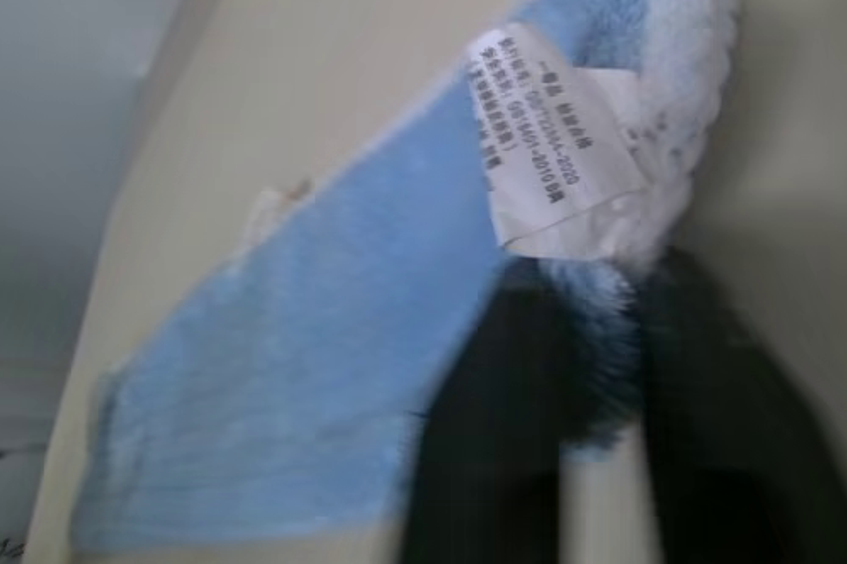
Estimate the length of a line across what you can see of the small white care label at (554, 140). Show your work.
Real size ≈ 1.9 cm
Edge pixels: (481, 152), (618, 130)
Size in the image = √((618 - 481)² + (152 - 130)²) = 139 px
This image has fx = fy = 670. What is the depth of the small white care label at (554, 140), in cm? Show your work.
Distance from the camera = focal length · real size / size in the image = 670 · 1.9 / 139 = 9.2 cm
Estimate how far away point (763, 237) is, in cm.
9.3
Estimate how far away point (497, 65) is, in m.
0.106
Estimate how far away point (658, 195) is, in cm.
8.8
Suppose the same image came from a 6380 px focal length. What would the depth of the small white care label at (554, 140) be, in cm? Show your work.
Distance from the camera = focal length · real size / size in the image = 6380 · 1.9 / 139 = 87.2 cm
